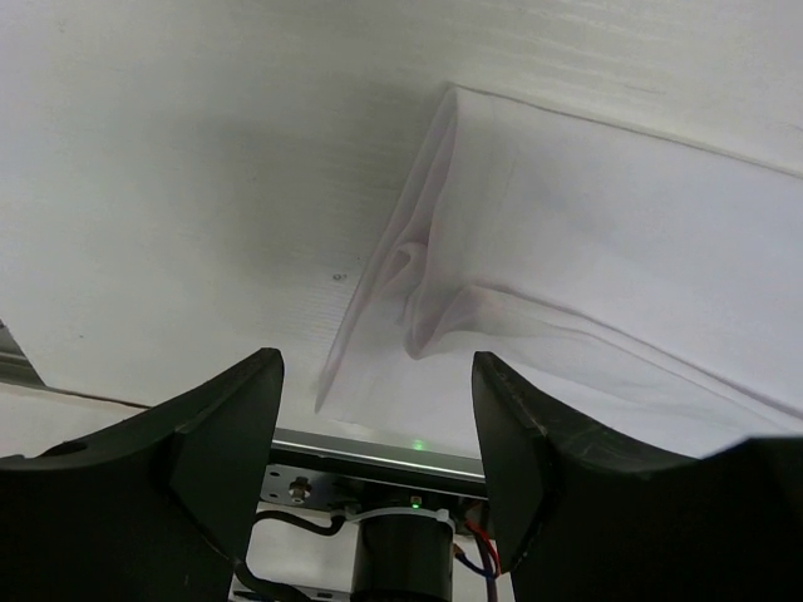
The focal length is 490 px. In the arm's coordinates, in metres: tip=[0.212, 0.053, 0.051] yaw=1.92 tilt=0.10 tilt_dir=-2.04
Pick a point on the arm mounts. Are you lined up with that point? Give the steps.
Arm mounts: at (402, 458)
Spot straight below the gripper: (386, 264)
Error right in the picture: about 0.007 m
Error up in the picture: about -0.160 m
Picture right, in the arm's axes = (cos(yaw), sin(yaw)) = (cos(1.92), sin(1.92)) = (-0.342, 0.940)
Picture up, in the arm's axes = (-sin(yaw), cos(yaw)) = (-0.940, -0.342)
Move = error right * picture right + error up * picture up = 0.007 * (-0.342, 0.940) + (-0.160) * (-0.940, -0.342) = (0.148, 0.061) m
Goal = tip + move = (0.212, 0.053) + (0.148, 0.061) = (0.360, 0.114) m
Distance to move = sqrt(0.148^2 + 0.061^2) = 0.160 m
Lined up (within 0.02 m)? 0.160 >= 0.02, so no
